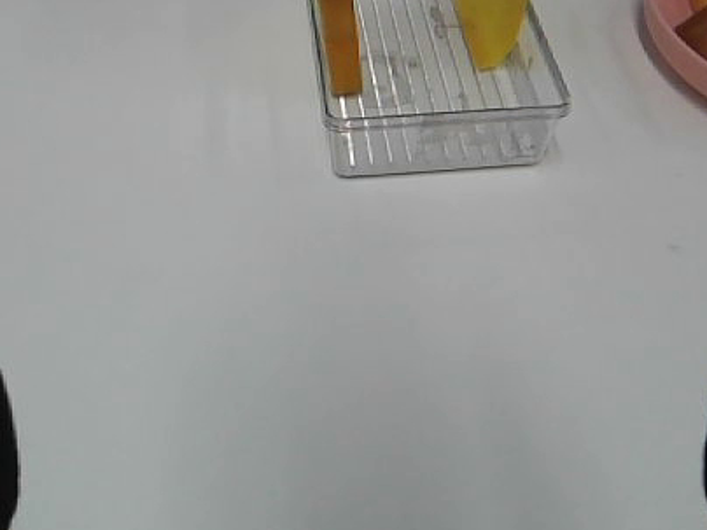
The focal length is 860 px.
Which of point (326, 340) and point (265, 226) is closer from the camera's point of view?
point (326, 340)

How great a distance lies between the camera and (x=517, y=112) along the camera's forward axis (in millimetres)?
445

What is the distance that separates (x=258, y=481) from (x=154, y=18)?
32.5cm

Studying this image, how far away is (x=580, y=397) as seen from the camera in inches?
15.58

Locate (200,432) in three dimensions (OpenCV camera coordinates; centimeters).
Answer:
(-6.6, 7.2, 38.3)

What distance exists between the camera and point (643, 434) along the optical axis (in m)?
0.386

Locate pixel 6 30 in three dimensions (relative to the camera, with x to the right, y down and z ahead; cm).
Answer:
(-22.0, -14.9, 54.3)

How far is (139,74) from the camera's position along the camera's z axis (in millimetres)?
522

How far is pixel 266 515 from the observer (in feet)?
1.186

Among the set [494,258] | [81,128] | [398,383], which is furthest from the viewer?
[81,128]

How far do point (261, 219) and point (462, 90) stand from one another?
0.157m

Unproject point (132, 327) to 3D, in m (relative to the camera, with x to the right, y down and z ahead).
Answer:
(-0.105, 0.029, 0.413)

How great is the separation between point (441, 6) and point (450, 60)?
56 millimetres

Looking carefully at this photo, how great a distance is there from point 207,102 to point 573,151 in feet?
0.709

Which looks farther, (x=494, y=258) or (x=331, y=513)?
(x=494, y=258)

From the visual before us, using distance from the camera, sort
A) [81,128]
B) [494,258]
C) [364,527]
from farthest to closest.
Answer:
[81,128] → [494,258] → [364,527]

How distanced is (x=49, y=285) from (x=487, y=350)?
0.214 metres

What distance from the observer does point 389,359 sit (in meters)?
0.406

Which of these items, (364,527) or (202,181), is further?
(202,181)

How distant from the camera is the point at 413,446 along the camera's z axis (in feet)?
1.248

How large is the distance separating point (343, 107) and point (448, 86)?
0.068 meters

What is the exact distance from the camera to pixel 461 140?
465 millimetres

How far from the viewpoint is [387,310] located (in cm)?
42.2
